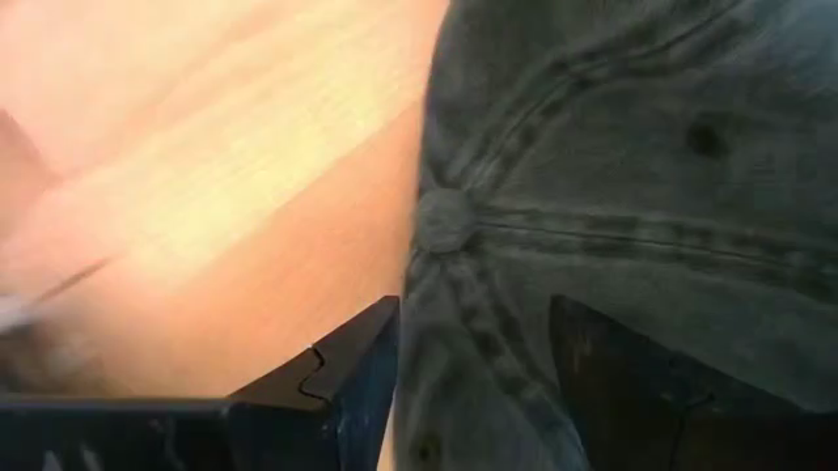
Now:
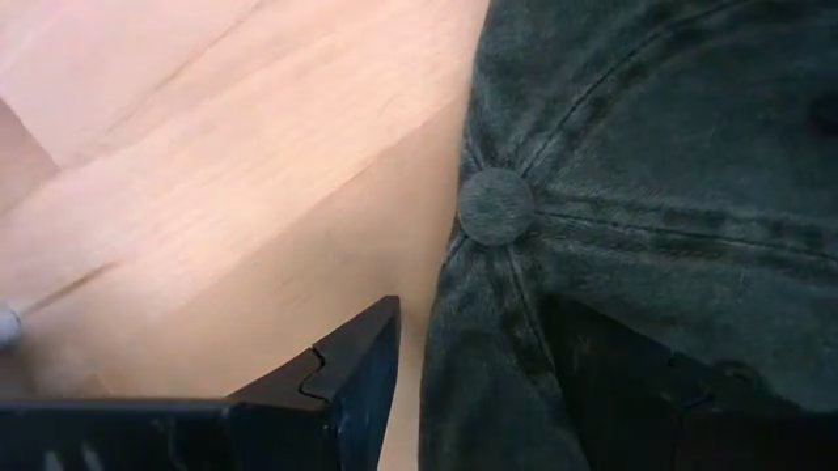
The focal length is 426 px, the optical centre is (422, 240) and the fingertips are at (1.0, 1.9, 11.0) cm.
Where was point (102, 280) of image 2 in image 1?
[98, 273]
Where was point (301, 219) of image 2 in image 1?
[269, 218]
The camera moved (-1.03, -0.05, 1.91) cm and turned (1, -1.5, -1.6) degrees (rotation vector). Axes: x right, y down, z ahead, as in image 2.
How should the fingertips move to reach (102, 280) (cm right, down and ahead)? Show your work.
In image 1: (98, 273)
Lens distortion: small, but the shift is too small to rely on once the turn is undone
Estimated depth ≈ 10.4 cm
Right of the camera = (x - centre x) × depth / focal length = (102 - 422) × 10.4 / 426 = -7.8 cm
Down from the camera = (y - centre y) × depth / focal length = (280 - 240) × 10.4 / 426 = 1.0 cm
Offset = (right, down, depth) - fingertips = (-7.8, 1.0, 10.4) - (1.0, 1.9, 11.0) = (-8.8, -0.9, -0.6) cm
Would closing now pinch that exact spot? no
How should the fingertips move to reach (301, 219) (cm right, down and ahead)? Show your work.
In image 1: (269, 218)
Lens distortion: small, but the shift is too small to rely on once the turn is undone
Estimated depth ≈ 10.1 cm
Right of the camera = (x - centre x) × depth / focal length = (301 - 422) × 10.1 / 426 = -2.9 cm
Down from the camera = (y - centre y) × depth / focal length = (219 - 240) × 10.1 / 426 = -0.5 cm
Offset = (right, down, depth) - fingertips = (-2.9, -0.5, 10.1) - (1.0, 1.9, 11.0) = (-3.9, -2.4, -0.9) cm
Would closing now pinch that exact spot? no
